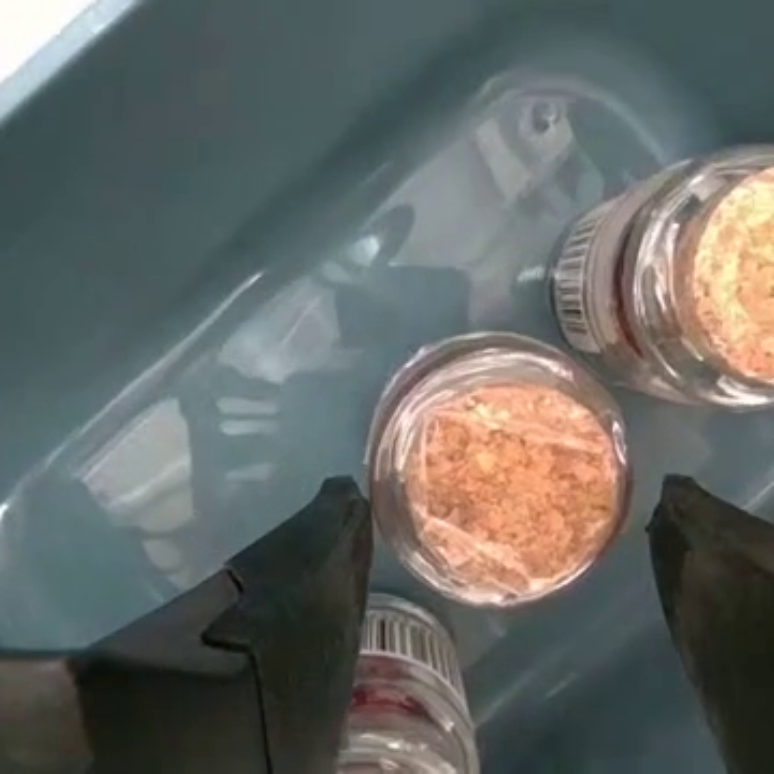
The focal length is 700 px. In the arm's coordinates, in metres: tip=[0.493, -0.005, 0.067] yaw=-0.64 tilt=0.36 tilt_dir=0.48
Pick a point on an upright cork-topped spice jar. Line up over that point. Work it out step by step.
Upright cork-topped spice jar: at (497, 461)
Going straight down, the gripper lands at: (509, 514)
Gap right in the picture ~ -0.006 m
Gap up in the picture ~ 0.010 m
Picture right, in the arm's axes = (cos(yaw), sin(yaw)) = (cos(-0.64), sin(-0.64)) = (0.802, -0.597)
Picture up, in the arm's axes = (-sin(yaw), cos(yaw)) = (0.597, 0.802)
Move = gap right * picture right + gap up * picture up = -0.006 * (0.802, -0.597) + 0.010 * (0.597, 0.802) = (0.001, 0.012) m
Goal = tip + move = (0.493, -0.005) + (0.001, 0.012) = (0.494, 0.007) m
Length of the move = sqrt(0.001**2 + 0.012**2) = 0.012 m
Lined up before moving (within 0.02 m)? 0.012 < 0.02, so yes
